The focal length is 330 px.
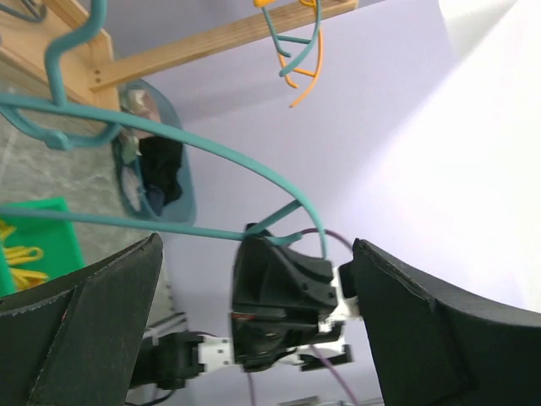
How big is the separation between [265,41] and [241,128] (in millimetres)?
268

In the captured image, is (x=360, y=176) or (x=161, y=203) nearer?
(x=161, y=203)

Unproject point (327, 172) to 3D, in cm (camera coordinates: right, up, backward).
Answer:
(15.6, 8.6, -88.8)

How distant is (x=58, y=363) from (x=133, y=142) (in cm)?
70.5

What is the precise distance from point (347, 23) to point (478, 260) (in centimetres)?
72.4

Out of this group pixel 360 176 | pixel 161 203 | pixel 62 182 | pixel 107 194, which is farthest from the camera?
pixel 360 176

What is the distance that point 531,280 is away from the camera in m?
0.868

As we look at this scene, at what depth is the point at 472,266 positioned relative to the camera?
830 millimetres

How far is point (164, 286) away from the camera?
842 mm

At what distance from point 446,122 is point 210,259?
2.390 feet

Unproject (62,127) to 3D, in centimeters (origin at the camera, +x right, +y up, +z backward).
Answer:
(-37.6, 14.2, -59.7)

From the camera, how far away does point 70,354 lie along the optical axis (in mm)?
82

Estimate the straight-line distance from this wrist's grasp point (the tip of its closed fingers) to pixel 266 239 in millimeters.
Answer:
114

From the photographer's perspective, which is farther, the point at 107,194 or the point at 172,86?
the point at 172,86

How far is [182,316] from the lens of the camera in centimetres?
87.4

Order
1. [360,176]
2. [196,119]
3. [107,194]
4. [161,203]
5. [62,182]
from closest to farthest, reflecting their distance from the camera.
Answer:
[62,182] → [107,194] → [161,203] → [360,176] → [196,119]

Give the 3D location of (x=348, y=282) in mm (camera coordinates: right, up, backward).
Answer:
(85, -83, -353)

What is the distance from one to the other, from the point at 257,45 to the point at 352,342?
85.6 centimetres

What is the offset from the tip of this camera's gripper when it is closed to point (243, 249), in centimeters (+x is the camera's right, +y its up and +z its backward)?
(-1.5, -1.8, -11.7)

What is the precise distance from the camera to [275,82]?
0.934 m

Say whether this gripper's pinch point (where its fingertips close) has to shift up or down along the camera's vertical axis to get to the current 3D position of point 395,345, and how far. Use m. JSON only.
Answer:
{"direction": "down", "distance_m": 0.024}

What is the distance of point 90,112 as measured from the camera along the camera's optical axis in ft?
0.588

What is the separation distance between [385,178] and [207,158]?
0.489 m

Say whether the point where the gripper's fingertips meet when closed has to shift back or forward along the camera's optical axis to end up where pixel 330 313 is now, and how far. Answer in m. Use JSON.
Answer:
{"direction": "forward", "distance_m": 0.167}

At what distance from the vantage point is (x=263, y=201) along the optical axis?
0.902 metres

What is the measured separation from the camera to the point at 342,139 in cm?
89.1

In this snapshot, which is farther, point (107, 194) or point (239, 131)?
point (239, 131)
